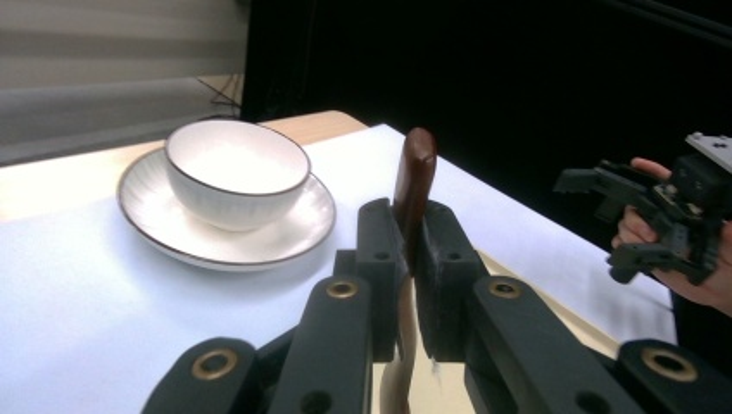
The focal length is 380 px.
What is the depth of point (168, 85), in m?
1.959
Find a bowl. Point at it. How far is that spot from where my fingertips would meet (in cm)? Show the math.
Where the fingertips would meet: pixel (398, 232), depth: about 11.4 cm
Bowl: pixel (237, 168), depth: about 35.4 cm
Forward = object depth - fingertip depth = 35.4 - 11.4 = 24.0 cm
Right of the fingertips: about -13.1 cm
Down from the fingertips: about -4.5 cm
Distance = sqrt(forward^2 + right^2 + down^2) = sqrt(24.0^2 + (-13.1)^2 + (-4.5)^2) = 27.7 cm
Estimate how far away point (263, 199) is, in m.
0.278
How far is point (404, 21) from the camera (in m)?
1.271
